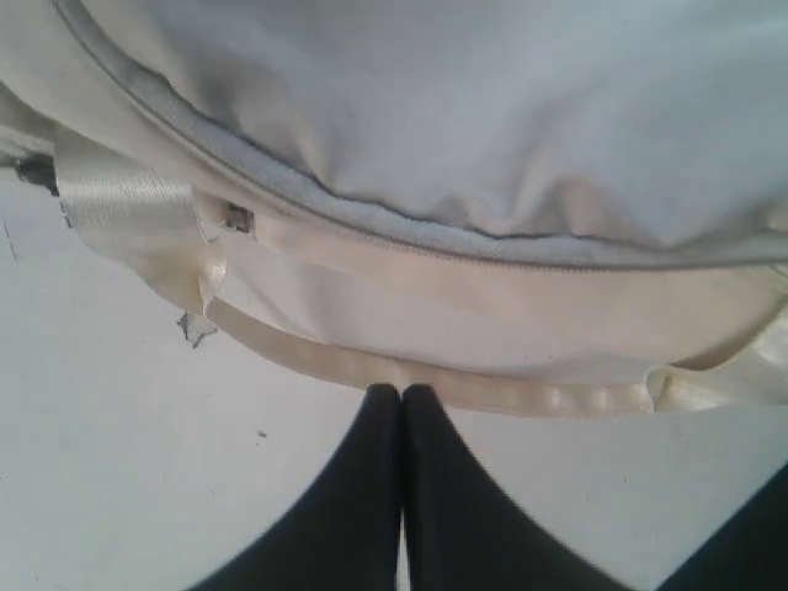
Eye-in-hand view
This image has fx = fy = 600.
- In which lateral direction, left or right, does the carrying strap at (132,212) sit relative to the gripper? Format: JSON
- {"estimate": "left"}
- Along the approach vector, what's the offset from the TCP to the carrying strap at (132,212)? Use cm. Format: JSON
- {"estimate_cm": 8.3}
